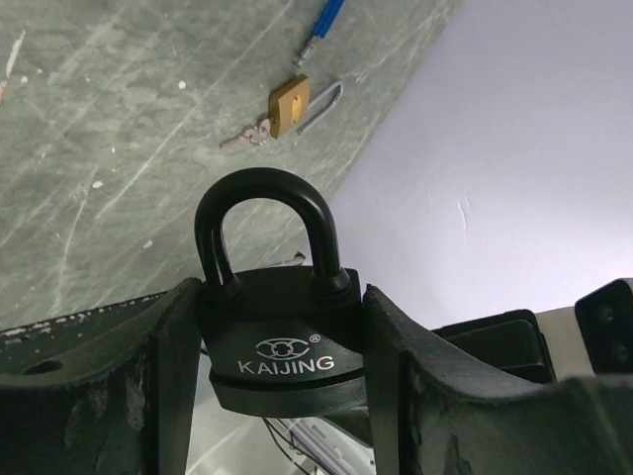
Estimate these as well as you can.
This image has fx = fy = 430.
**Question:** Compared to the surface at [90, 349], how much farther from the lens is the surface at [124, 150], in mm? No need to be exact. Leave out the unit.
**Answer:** 220

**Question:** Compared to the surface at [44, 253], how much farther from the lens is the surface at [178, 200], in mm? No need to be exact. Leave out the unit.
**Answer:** 94

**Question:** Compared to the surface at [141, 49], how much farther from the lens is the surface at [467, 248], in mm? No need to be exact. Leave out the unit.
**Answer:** 494

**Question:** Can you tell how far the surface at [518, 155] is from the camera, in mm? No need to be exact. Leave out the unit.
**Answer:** 724

